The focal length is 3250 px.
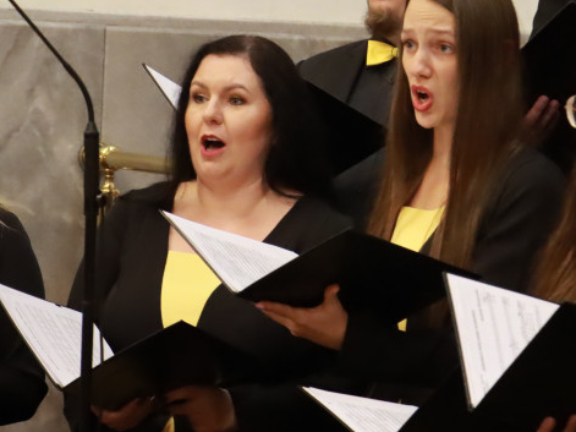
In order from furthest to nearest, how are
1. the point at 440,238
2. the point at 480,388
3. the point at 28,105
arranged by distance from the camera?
1. the point at 28,105
2. the point at 440,238
3. the point at 480,388

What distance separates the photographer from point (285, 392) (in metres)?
6.07

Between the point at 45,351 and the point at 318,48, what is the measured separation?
4.21 meters

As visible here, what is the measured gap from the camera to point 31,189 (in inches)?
359

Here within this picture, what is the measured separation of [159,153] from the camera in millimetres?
9361

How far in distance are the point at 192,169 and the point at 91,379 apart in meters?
1.63

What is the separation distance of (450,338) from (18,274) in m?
1.33

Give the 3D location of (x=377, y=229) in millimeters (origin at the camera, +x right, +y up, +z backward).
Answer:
(173, -26, -6294)

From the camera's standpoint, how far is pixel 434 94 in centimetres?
615

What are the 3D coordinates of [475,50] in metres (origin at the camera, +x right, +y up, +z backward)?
(0.35, 0.31, -6.11)

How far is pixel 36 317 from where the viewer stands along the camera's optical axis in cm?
574

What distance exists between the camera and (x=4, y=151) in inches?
357

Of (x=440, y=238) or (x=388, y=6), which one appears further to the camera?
(x=388, y=6)

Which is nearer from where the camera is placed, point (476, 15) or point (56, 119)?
point (476, 15)

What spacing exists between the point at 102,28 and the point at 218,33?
1.30 ft

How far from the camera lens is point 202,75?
22.1 feet

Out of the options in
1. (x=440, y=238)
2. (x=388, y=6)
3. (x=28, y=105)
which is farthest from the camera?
(x=28, y=105)

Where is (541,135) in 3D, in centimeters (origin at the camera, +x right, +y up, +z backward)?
(50, 16, -642)

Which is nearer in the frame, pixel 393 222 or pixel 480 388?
pixel 480 388

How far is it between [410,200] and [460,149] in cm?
32

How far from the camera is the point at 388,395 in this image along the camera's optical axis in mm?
5847

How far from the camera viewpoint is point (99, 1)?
9.48 meters

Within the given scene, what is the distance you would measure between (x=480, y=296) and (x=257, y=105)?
89.3 inches
